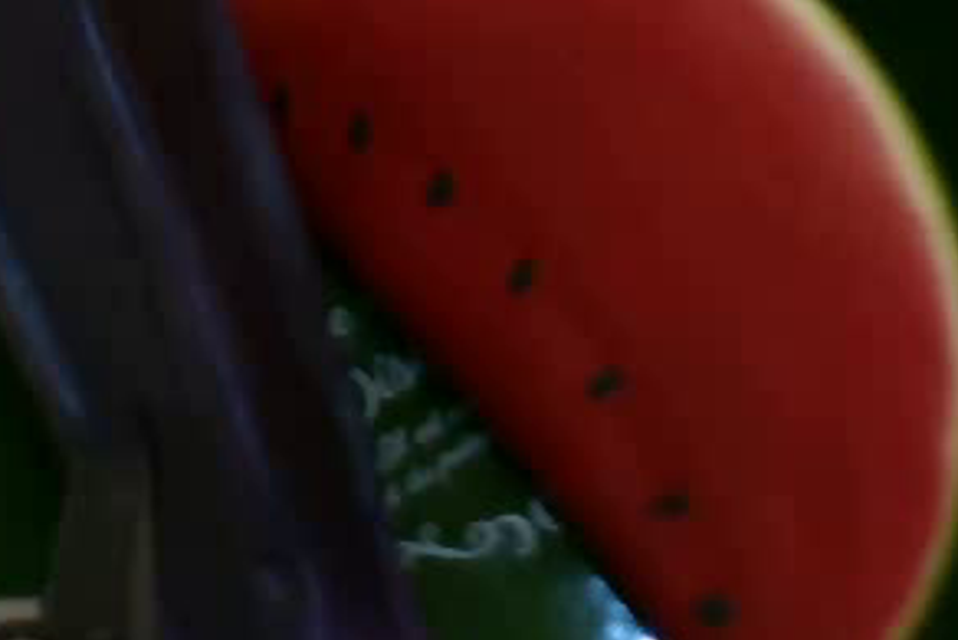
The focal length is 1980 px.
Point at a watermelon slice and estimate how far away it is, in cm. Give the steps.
Pixel: (585, 129)
Endpoints: (468, 392), (870, 65)
Size in the image = √((870 - 468)² + (392 - 65)²) = 518 px
Physical size ≈ 7.6 cm
Distance = focal length × physical size / size in the image = 1980 × 7.6 / 518 = 29.1 cm
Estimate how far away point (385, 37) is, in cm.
29.8
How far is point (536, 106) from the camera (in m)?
0.28
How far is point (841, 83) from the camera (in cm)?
26.5
